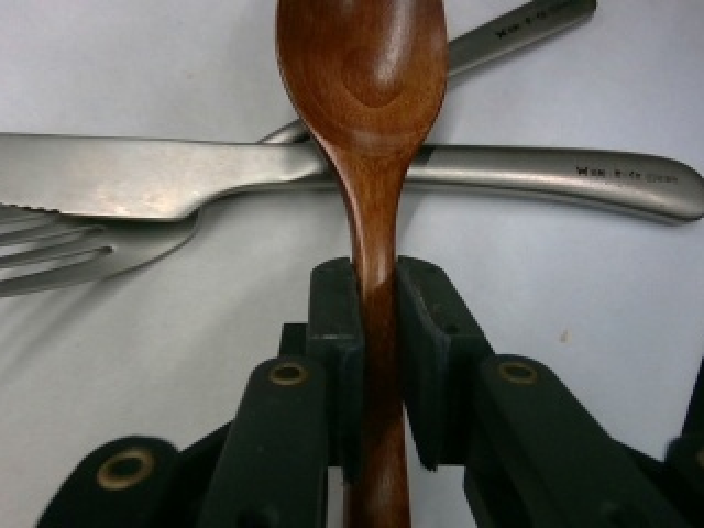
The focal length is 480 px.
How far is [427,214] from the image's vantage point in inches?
4.97

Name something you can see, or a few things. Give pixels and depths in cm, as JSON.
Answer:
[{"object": "wooden spoon", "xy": [368, 100], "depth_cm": 9.0}]

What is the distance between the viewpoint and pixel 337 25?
0.09 meters

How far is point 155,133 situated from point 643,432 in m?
0.14

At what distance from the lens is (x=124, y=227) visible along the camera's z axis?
113 mm

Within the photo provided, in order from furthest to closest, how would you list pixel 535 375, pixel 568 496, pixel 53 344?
pixel 53 344 → pixel 535 375 → pixel 568 496

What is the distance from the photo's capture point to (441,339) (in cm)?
7.0

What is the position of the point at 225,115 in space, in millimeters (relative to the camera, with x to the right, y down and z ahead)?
(-34, -40, 128)

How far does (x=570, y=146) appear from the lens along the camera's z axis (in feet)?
0.45

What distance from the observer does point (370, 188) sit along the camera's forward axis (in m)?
0.09

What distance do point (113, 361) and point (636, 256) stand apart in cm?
13.5

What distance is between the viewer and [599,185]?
0.414 ft

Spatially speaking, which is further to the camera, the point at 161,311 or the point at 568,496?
the point at 161,311

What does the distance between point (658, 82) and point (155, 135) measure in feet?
0.48

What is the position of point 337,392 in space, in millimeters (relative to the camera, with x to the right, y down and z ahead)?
(-2, 19, 70)

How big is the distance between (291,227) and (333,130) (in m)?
0.04

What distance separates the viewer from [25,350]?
0.353ft

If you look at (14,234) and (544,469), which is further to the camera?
(14,234)
